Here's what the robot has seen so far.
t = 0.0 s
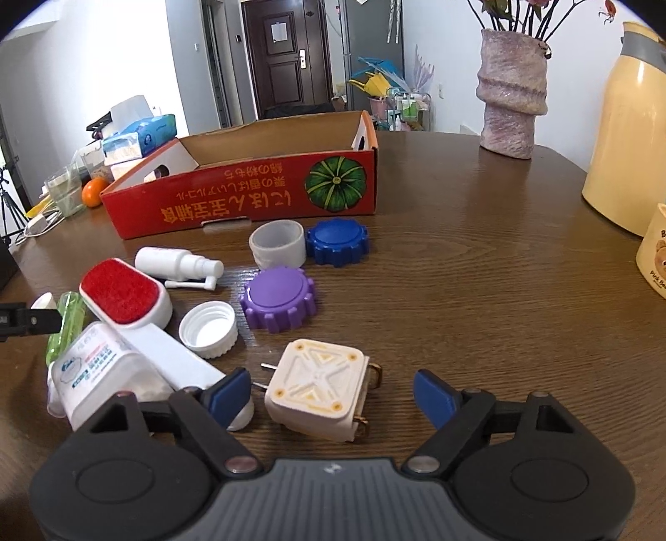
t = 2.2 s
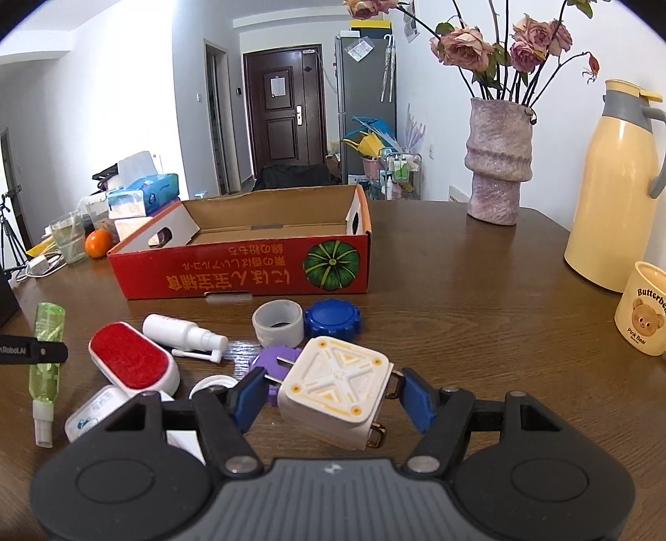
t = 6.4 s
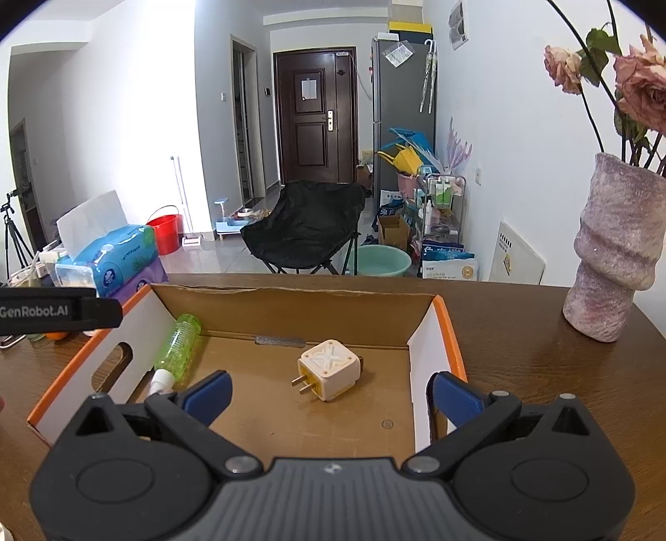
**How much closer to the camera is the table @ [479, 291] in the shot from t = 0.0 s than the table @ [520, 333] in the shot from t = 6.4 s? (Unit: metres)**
0.123 m

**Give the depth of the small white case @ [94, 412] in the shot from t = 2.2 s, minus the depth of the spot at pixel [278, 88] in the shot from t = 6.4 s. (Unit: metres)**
-3.476 m

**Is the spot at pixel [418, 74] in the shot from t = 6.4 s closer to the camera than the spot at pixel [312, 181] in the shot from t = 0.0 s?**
no

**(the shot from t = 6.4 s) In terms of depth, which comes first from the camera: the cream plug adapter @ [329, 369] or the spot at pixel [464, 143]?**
the cream plug adapter @ [329, 369]

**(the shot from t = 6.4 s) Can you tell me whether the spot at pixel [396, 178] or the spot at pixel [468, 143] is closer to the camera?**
the spot at pixel [468, 143]

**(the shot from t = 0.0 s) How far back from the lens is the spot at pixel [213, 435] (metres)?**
approximately 0.066 m

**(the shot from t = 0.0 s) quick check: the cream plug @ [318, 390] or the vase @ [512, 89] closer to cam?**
the cream plug

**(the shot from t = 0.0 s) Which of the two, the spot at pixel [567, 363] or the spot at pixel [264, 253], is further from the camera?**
the spot at pixel [264, 253]

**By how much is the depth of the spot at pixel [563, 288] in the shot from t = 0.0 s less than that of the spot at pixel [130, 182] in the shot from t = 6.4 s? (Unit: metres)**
2.140 m

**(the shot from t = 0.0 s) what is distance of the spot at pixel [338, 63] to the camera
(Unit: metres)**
approximately 3.480 m

